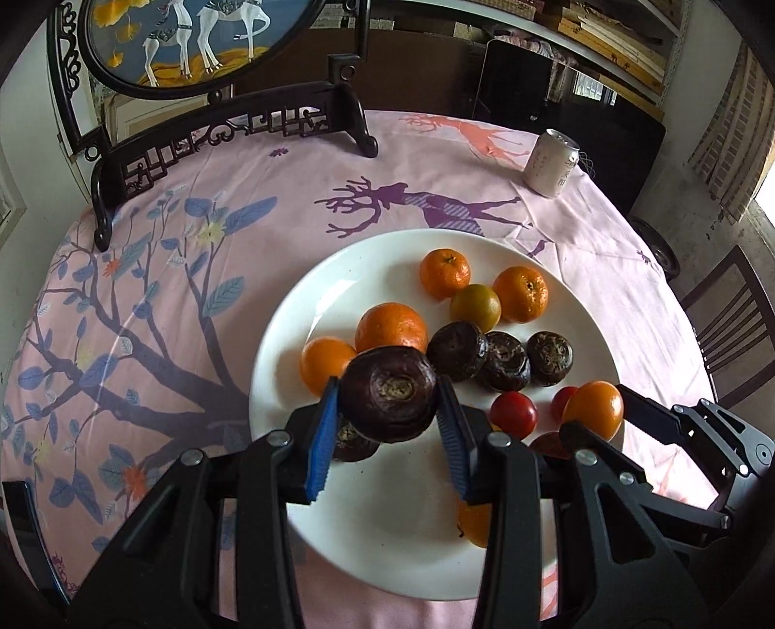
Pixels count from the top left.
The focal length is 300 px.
greater camera distance (the white plate, the pink cloth)	The pink cloth.
the dark round fruit at (386, 385) measured width	0.037 m.
deeper of the pale drink can and the dark round fruit at (386, 385)	The pale drink can.
spatial distance the dark round fruit at (386, 385) to the pink cloth at (251, 213)	0.240 m.
